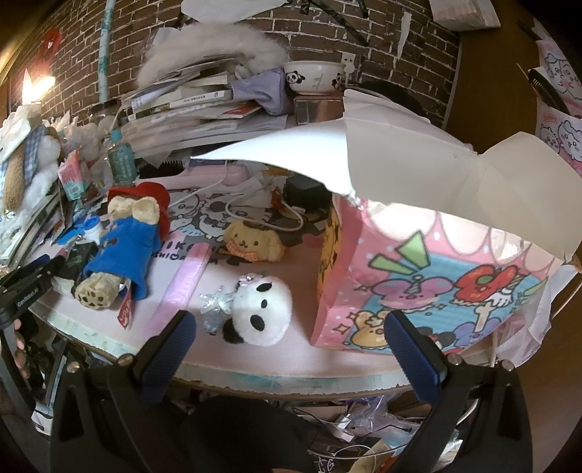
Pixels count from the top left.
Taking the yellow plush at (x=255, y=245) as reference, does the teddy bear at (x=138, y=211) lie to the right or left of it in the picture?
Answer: Left
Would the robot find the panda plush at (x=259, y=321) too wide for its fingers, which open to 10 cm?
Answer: No
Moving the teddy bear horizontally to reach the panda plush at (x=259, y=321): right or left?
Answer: Right
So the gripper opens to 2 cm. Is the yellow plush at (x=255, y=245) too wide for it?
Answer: Yes
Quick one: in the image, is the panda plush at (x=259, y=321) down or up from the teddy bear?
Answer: Down
